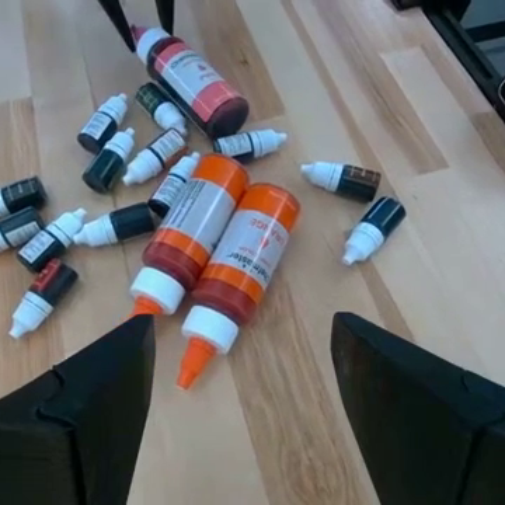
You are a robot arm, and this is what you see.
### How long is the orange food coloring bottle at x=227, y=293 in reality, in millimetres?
119 mm

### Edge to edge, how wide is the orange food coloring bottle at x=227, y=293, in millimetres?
33 mm

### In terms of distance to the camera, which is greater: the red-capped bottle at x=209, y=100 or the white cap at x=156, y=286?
the red-capped bottle

